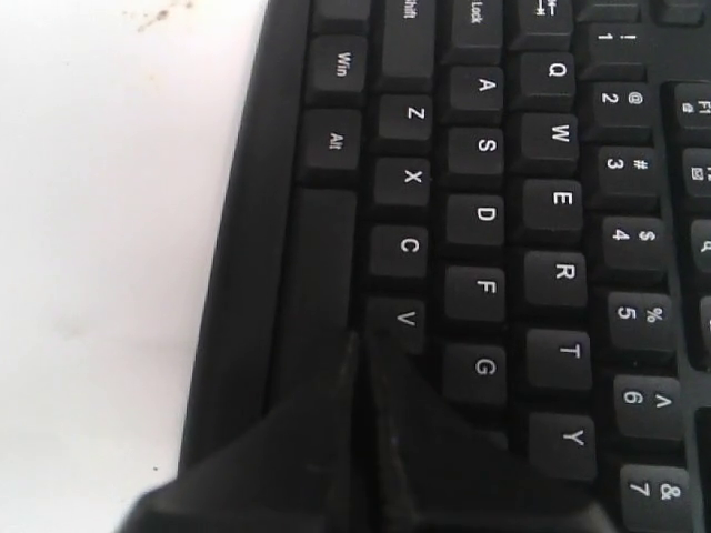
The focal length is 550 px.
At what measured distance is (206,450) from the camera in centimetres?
13.2

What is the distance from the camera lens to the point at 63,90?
0.593ft

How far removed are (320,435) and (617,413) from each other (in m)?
0.082

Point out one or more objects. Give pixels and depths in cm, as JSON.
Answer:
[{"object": "space bar", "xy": [317, 289], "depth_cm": 13.8}, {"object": "keyboard", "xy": [489, 212], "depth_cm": 14.0}]

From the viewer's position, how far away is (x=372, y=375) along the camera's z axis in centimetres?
9.4

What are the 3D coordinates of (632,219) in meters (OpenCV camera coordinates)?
(0.069, -0.006, 0.137)

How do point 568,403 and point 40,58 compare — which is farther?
point 40,58

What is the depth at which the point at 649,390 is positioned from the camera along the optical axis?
125 mm

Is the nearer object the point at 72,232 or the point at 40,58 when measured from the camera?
the point at 72,232

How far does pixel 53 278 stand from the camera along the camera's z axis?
6.35 inches

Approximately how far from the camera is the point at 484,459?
67mm

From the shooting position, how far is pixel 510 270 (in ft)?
0.448

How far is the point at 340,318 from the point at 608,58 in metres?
0.102

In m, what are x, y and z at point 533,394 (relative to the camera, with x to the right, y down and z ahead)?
(0.041, 0.035, 0.127)

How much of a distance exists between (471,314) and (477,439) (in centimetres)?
6.0

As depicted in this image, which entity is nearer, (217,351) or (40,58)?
(217,351)

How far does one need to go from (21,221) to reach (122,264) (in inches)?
1.41

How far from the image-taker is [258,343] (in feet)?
0.450
